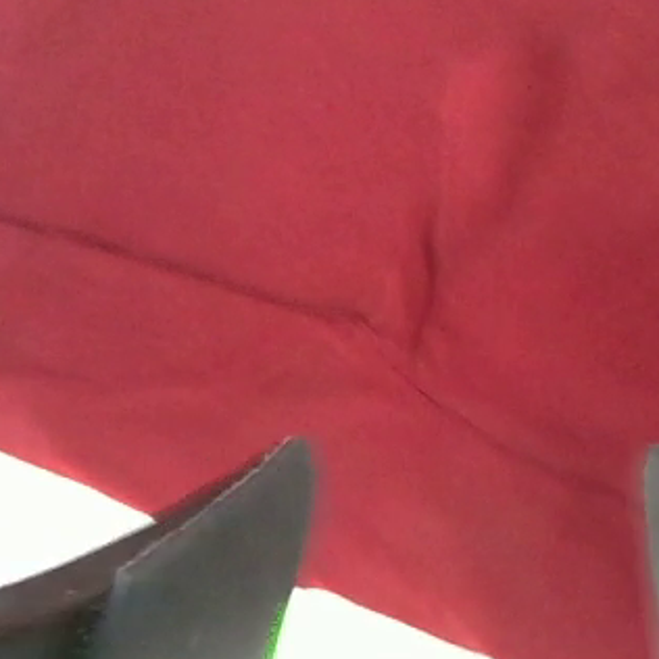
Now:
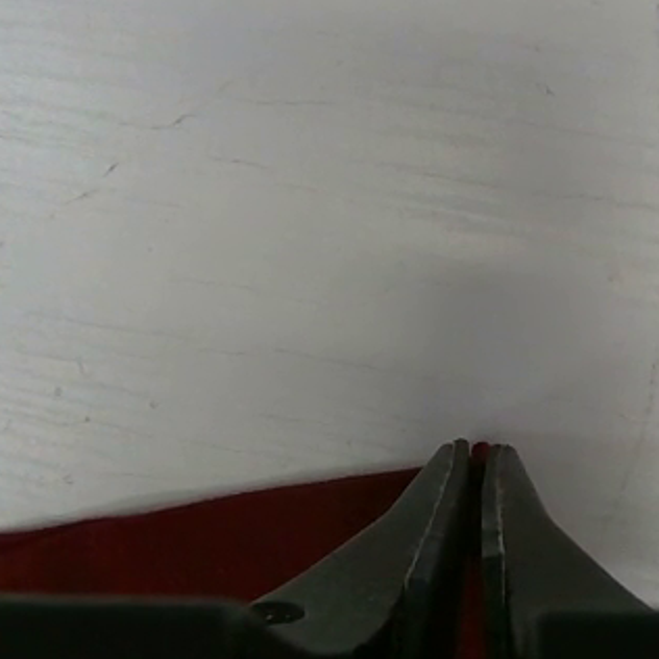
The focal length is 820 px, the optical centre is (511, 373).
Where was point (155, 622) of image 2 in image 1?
on the gripper
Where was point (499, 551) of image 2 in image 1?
on the gripper
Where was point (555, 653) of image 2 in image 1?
on the gripper
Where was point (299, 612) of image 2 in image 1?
on the gripper
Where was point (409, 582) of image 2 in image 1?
on the gripper
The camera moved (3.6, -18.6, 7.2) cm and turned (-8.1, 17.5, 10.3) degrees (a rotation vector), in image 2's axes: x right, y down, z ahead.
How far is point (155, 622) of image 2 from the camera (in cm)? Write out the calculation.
Same point in image 1: it moves with the camera, so can't triangulate
Depth: about 3.3 cm
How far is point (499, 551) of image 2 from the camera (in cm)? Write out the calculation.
Same point in image 1: it moves with the camera, so can't triangulate
Depth: about 9.4 cm
